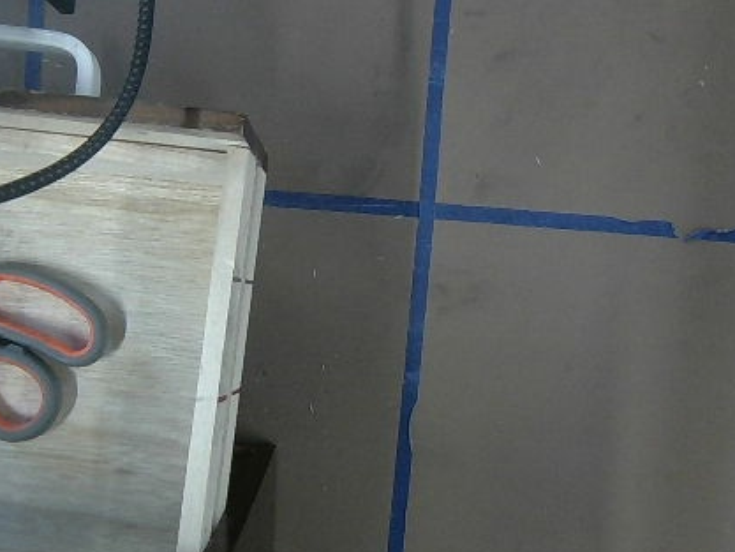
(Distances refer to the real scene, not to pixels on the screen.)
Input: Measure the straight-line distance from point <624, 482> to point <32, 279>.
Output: Close to 36.9 centimeters.
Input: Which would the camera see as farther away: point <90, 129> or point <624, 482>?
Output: Looks like point <624, 482>.
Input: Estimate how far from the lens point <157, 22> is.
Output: 49.7 centimeters.
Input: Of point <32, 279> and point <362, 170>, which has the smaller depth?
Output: Point <32, 279>, I think.
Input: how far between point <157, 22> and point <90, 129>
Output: I'd say 17.3 centimeters.
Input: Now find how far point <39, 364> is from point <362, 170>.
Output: That's roughly 21.8 centimeters.
